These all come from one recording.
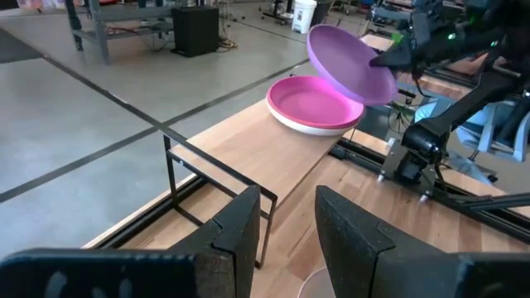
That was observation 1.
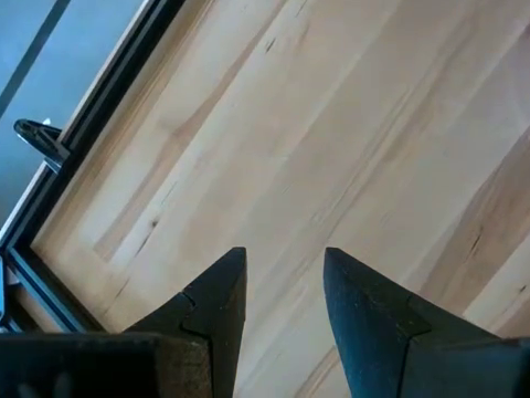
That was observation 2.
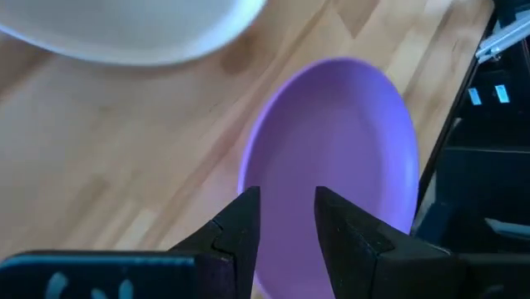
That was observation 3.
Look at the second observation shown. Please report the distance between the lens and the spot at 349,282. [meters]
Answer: approximately 0.08 metres
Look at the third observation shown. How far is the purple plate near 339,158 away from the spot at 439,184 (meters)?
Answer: approximately 0.20 metres
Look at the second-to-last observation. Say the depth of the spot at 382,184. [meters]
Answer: approximately 0.29 metres
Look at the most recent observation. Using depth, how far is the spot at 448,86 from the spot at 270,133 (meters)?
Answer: approximately 0.30 metres
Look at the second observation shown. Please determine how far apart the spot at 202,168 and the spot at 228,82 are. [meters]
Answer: approximately 0.08 metres
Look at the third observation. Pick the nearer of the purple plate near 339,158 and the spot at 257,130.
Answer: the spot at 257,130
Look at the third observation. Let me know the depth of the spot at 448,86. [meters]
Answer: approximately 0.35 metres
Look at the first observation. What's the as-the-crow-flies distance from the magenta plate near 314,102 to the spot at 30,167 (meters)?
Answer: approximately 1.95 metres
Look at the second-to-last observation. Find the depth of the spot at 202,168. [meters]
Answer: approximately 0.34 metres
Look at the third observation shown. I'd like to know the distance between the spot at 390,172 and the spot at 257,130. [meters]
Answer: approximately 0.17 metres
